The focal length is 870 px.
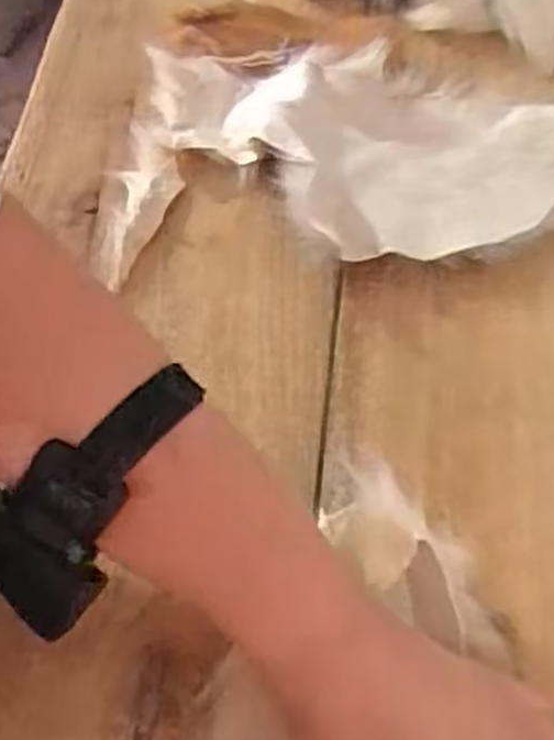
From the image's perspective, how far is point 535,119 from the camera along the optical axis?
530 mm

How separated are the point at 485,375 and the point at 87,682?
250 millimetres

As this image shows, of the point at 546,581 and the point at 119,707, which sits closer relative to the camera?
the point at 119,707

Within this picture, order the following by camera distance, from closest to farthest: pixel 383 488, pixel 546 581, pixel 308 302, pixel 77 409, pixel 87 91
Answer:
pixel 77 409, pixel 383 488, pixel 546 581, pixel 308 302, pixel 87 91

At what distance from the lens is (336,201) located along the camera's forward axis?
49.5cm

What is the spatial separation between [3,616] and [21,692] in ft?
0.113

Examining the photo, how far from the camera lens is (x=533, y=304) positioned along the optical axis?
0.488 m

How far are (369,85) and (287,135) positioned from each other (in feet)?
0.280

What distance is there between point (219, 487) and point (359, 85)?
301 millimetres

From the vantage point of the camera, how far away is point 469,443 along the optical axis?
0.457 m

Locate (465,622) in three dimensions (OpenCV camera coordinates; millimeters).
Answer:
(80, 107, 386)

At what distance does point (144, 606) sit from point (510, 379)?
0.223 meters

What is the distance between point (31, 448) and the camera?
31.9 centimetres

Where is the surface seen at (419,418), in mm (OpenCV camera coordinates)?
(74, 24, 461)

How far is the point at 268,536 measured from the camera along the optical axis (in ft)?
1.088

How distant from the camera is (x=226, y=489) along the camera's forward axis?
1.072ft

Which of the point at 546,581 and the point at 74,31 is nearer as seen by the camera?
the point at 546,581

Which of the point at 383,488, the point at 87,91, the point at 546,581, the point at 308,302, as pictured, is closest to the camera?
the point at 383,488

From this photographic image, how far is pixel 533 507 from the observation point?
1.459 feet

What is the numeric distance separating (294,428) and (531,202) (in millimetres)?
195

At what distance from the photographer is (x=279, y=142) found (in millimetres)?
473

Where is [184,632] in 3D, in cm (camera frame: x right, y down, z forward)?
(-4.2, 11.7, 40.1)
